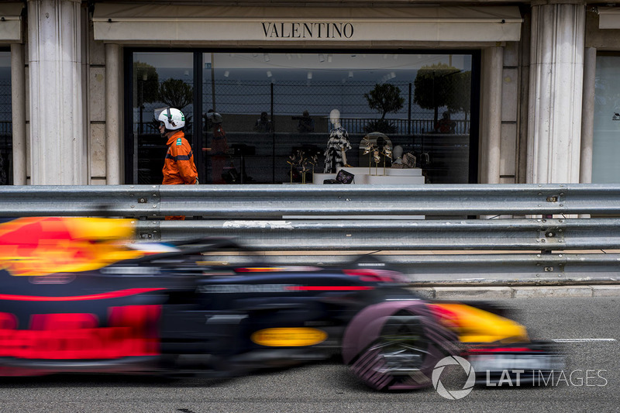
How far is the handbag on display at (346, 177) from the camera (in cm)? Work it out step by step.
Endpoints: (336, 176), (354, 176)
True size: about 30.5 cm
Apparent size = 354 - 336 = 18 px
Focal length: about 680 px
Distance = focal length * true size / apparent size = 680 * 30.5 / 18 = 1152.2 cm
